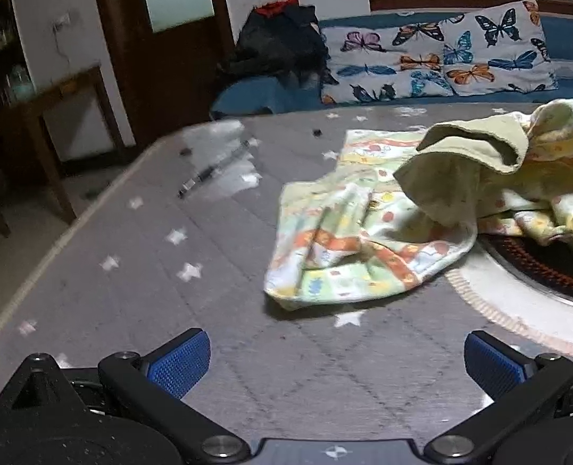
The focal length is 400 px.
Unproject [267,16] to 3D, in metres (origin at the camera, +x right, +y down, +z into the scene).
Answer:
(-0.119, -1.019, 1.676)

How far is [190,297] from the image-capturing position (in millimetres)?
308

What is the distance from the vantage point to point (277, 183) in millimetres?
442

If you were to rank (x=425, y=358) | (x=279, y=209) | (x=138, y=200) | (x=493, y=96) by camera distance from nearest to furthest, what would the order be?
1. (x=425, y=358)
2. (x=279, y=209)
3. (x=138, y=200)
4. (x=493, y=96)

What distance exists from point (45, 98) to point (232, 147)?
1.866 meters

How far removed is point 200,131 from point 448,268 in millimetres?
518

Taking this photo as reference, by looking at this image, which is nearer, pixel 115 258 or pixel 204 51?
pixel 115 258

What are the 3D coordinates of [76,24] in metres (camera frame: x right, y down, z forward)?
(-1.440, -1.353, 2.089)

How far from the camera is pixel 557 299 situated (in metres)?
0.224

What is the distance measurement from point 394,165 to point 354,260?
5.97 inches

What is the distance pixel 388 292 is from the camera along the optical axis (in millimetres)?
255

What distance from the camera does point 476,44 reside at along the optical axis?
5.127ft

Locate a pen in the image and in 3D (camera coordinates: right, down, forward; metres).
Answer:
[211,171], at (-0.097, -0.078, 0.499)

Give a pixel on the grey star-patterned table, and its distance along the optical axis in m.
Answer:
(133,267), 0.361 m

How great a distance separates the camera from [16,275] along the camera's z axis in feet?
5.781

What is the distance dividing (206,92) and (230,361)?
7.741ft

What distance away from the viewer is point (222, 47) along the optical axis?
2.065 m

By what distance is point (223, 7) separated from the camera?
193.2cm

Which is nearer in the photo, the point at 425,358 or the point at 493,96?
the point at 425,358
